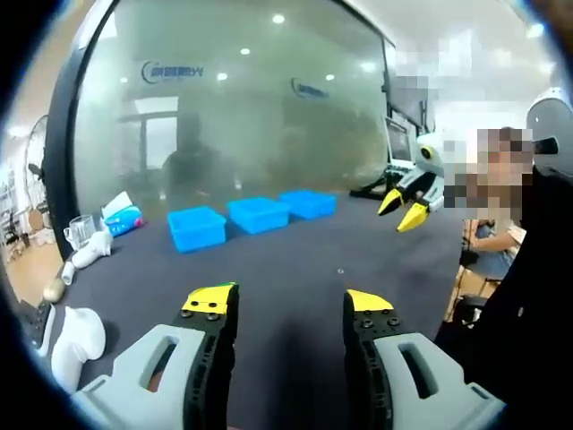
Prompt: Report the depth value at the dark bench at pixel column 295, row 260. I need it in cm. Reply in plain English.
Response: About 33.4 centimetres from the camera.

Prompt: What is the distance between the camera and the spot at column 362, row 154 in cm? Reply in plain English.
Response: Depth: 113.7 centimetres.

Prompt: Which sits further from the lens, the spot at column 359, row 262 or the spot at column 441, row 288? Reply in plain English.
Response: I'd go with the spot at column 359, row 262.

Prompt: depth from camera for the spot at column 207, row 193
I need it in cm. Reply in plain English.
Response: I'd estimate 64.7 centimetres.

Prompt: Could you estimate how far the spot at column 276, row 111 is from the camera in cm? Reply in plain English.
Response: About 73.1 centimetres.

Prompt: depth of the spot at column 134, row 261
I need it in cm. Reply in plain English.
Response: About 29.3 centimetres from the camera.

